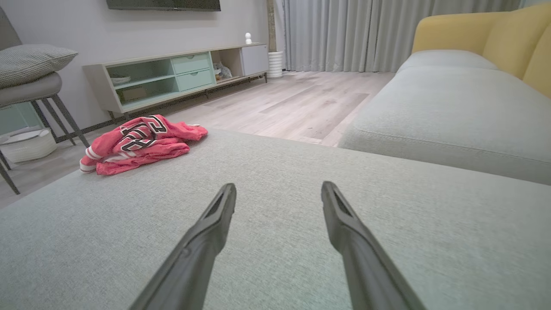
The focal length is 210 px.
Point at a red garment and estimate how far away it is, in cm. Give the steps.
Position in the image: (146, 141)
Edge pixels: (134, 118), (147, 163)
Span in pixels = √((147 - 134)² + (163 - 118)²) = 47 px
True span ≈ 8.0 cm
Depth = focal length · true span / span in pixels = 210 · 8.0 / 47 = 35.7 cm
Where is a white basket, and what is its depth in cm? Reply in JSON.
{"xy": [37, 139], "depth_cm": 137.7}
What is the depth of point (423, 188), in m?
0.254
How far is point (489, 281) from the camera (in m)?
0.151
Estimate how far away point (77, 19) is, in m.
1.510
